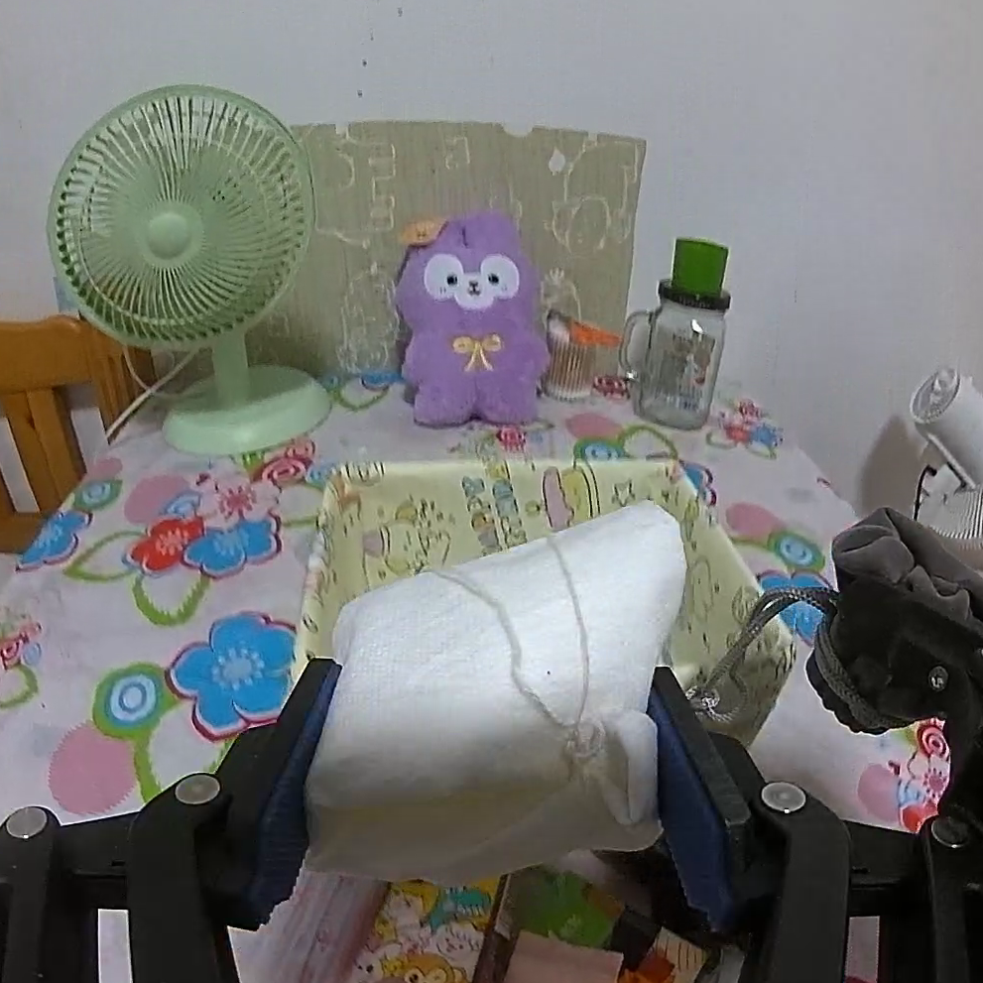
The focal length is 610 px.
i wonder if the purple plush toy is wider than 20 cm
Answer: No
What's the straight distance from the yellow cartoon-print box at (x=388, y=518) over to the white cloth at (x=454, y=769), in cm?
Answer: Around 24.7 cm
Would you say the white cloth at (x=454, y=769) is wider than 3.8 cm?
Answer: Yes
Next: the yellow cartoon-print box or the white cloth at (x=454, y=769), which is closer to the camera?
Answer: The white cloth
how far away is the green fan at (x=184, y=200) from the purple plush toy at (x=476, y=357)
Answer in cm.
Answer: Around 29.1 cm
